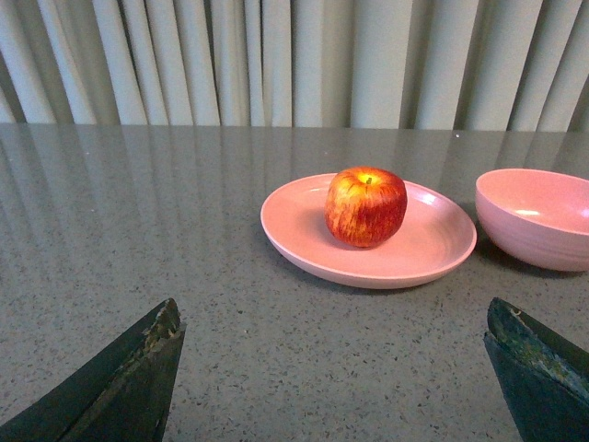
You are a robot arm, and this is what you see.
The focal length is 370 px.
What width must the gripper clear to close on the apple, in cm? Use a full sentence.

The real-world width of the apple is close to 6.7 cm.

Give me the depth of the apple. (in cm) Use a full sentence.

The depth at the apple is 29.5 cm.

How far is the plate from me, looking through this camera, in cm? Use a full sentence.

The z-distance from the camera to the plate is 34.2 cm.

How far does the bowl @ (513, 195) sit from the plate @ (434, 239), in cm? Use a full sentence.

The plate @ (434, 239) and the bowl @ (513, 195) are 11.0 cm apart.

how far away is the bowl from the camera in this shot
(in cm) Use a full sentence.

The bowl has a depth from the camera of 37.5 cm.

